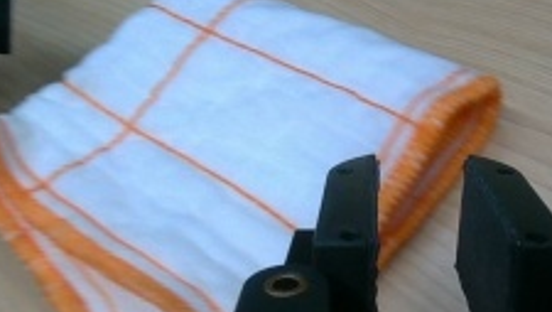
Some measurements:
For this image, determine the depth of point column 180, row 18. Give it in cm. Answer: 21.0 cm from the camera.
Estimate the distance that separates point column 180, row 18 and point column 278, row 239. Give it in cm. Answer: About 10.5 cm apart.
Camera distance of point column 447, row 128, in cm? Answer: It's roughly 15.3 cm from the lens.
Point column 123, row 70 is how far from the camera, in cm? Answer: 20.9 cm or so.
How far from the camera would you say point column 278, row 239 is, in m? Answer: It's about 0.145 m away.
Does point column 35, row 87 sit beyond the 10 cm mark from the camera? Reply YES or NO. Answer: YES
